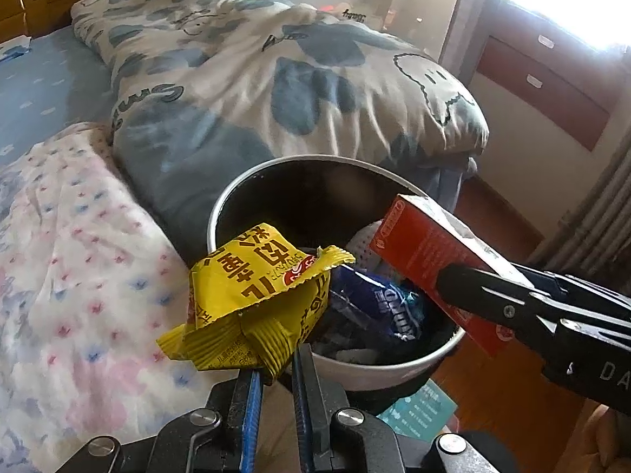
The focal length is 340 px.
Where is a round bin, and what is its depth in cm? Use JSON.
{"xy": [317, 201], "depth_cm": 30.9}
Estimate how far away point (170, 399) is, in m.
0.16
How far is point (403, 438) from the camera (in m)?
0.07
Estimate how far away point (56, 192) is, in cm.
26.2
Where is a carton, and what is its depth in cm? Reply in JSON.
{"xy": [420, 238], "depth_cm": 14.5}
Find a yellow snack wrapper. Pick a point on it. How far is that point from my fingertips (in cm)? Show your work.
Where the fingertips would meet: pixel (272, 357), depth ≈ 13.1 cm
Yellow snack wrapper: pixel (257, 294), depth ≈ 10.3 cm
Ahead = object depth - fingertip depth = 10.3 - 13.1 = -2.8 cm
Right of the fingertips ≈ -0.5 cm
Down from the fingertips ≈ -2.7 cm
Total distance = sqrt(ahead^2 + right^2 + down^2) = sqrt((-2.8)^2 + (-0.5)^2 + (-2.7)^2) = 3.9 cm
